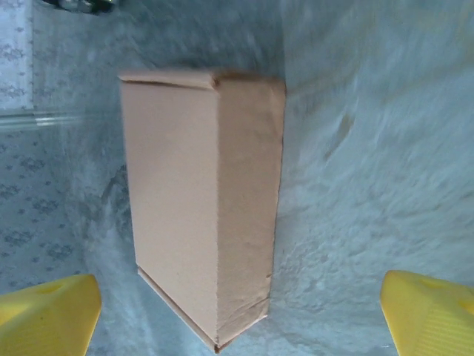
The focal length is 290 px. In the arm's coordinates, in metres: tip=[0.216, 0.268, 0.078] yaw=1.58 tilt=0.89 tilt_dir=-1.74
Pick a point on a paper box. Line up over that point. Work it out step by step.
Paper box: at (204, 130)
Spot straight below the gripper: (349, 226)
Gap right in the picture ≈ -0.050 m
Gap up in the picture ≈ 0.044 m
Picture right, in the arm's axes = (cos(yaw), sin(yaw)) = (cos(1.58), sin(1.58)) = (-0.009, 1.000)
Picture up, in the arm's axes = (-sin(yaw), cos(yaw)) = (-1.000, -0.009)
Move = gap right × picture right + gap up × picture up = -0.050 × (-0.009, 1.000) + 0.044 × (-1.000, -0.009) = (-0.044, -0.050) m
Goal = tip + move = (0.216, 0.268) + (-0.044, -0.050) = (0.172, 0.218) m
Length of the move = √((-0.044)² + (-0.050)²) = 0.067 m
Lined up to begin with (within 0.02 m)? 0.067 ≥ 0.02, so no
